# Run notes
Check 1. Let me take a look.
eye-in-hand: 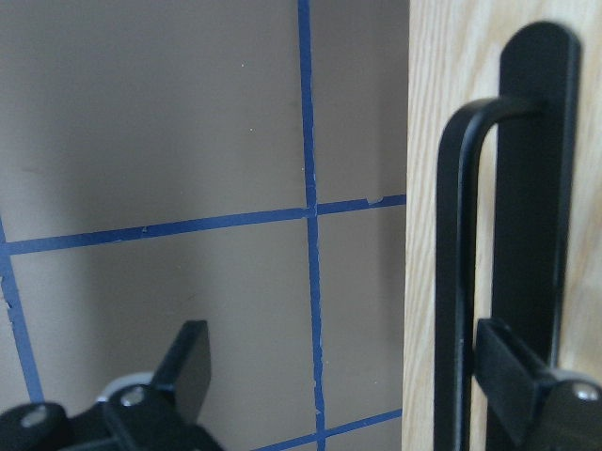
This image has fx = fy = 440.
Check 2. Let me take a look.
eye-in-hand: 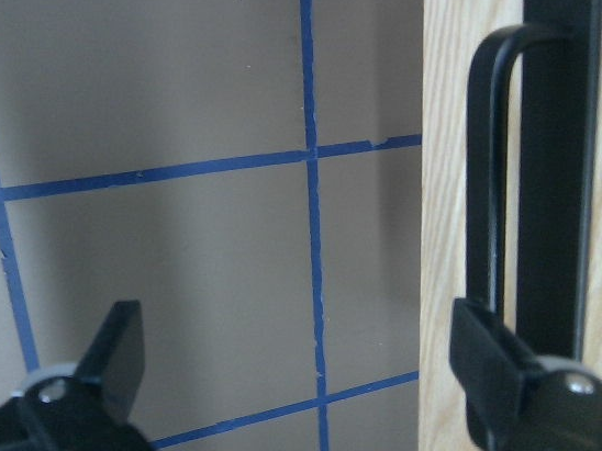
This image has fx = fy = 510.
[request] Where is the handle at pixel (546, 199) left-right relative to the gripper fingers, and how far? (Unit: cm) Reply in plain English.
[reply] The side offset from the fingertips to the handle at pixel (546, 199) works out to 9.9 cm to the right.
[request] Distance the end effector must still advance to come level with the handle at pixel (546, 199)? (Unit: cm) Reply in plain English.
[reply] The along-axis distance from the fingertips to the handle at pixel (546, 199) works out to 4.8 cm.
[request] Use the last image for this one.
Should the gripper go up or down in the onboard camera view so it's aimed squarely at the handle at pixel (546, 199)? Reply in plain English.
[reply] As shown by the wrist cam, the gripper reaches the handle at pixel (546, 199) in aim by moving up.
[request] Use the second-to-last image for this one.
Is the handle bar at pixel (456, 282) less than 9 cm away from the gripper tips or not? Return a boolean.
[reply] true
